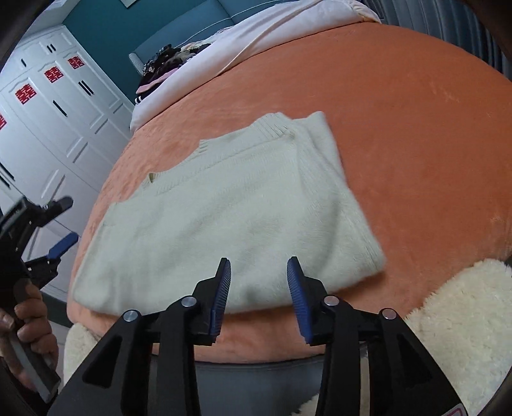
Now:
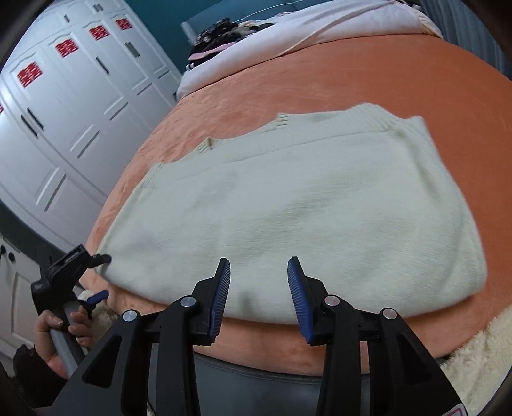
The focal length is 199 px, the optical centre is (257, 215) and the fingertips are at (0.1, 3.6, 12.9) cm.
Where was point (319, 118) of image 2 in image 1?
[231, 138]
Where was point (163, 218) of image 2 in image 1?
[118, 248]
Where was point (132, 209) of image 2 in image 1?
[98, 246]
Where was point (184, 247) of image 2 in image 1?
[131, 268]
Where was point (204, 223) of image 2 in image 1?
[143, 246]
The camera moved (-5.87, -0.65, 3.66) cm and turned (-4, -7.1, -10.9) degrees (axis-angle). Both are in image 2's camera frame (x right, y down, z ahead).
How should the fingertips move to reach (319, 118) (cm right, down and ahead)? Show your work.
Same point in image 1: (231, 138)
Lens distortion: too large to triangulate
Depth by eye ≈ 22.2 cm
Right of the camera ≈ 8.0 cm
Down from the camera ≈ -12.3 cm
Offset = (right, down, depth) - fingertips = (8.0, -12.3, 22.2) - (0.1, 3.6, 12.9) = (7.9, -15.9, 9.3) cm
Between the fingers? no
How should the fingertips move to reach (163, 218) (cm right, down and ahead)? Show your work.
Same point in image 1: (118, 248)
Lens distortion: too large to triangulate
Depth by eye ≈ 22.4 cm
Right of the camera ≈ -11.4 cm
Down from the camera ≈ 0.3 cm
Offset = (right, down, depth) - fingertips = (-11.4, 0.3, 22.4) - (0.1, 3.6, 12.9) = (-11.5, -3.3, 9.5) cm
Between the fingers? no
